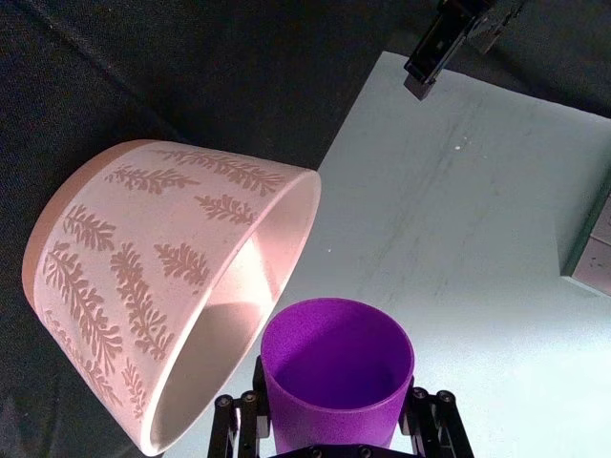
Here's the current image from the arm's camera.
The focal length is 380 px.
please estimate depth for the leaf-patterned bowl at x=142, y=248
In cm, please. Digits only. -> 11.7
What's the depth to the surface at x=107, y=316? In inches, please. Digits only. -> 4.6
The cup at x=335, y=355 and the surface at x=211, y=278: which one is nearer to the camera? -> surface at x=211, y=278
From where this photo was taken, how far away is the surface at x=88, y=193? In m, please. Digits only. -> 0.133
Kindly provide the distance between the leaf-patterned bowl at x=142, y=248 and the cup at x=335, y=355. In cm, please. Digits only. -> 9.1
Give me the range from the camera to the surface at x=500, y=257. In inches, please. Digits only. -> 29.7
